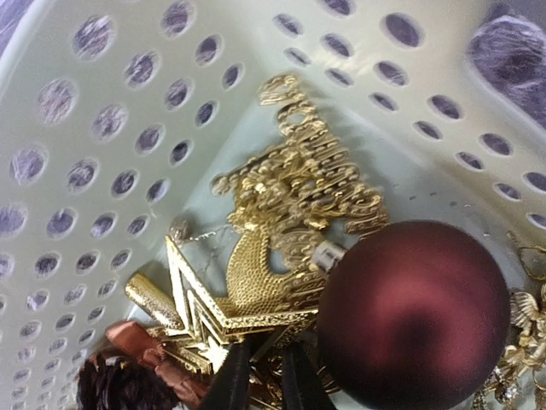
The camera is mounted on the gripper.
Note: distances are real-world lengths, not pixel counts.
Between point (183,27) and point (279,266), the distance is 7.6 centimetres.
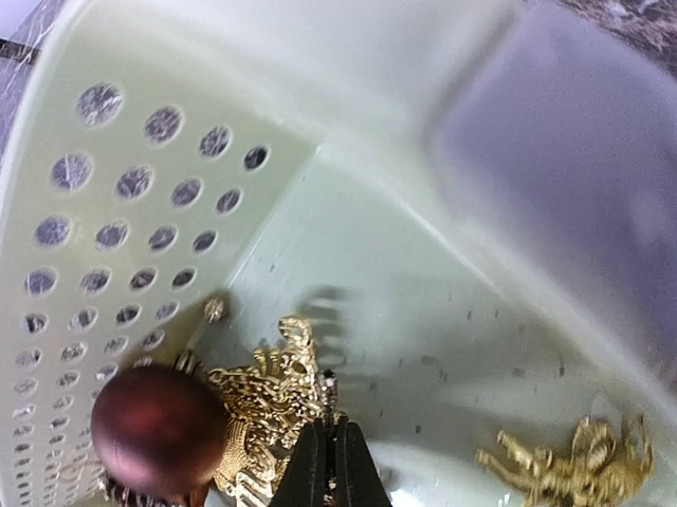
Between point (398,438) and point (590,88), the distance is 11.7 centimetres.
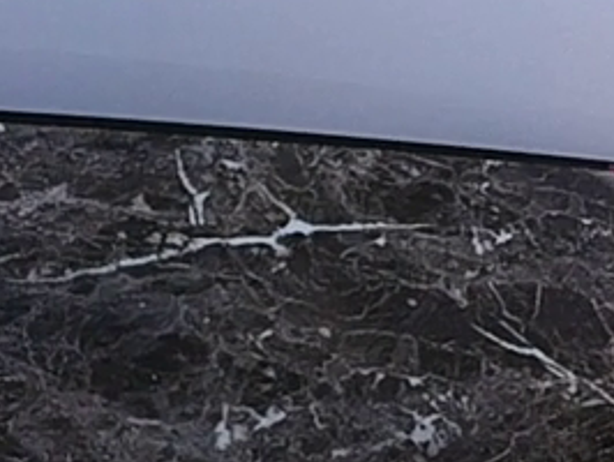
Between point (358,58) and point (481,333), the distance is 22.3 centimetres.
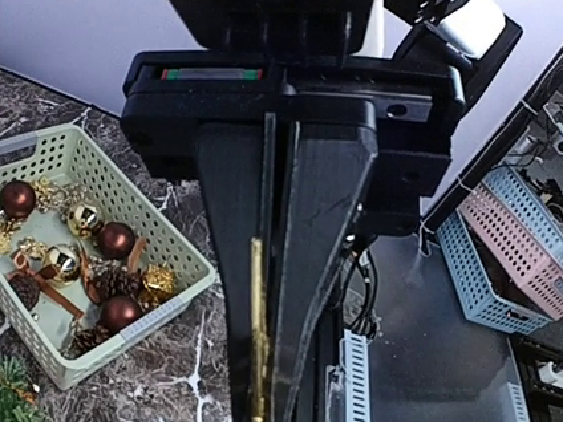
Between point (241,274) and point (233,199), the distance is 1.9 centimetres.
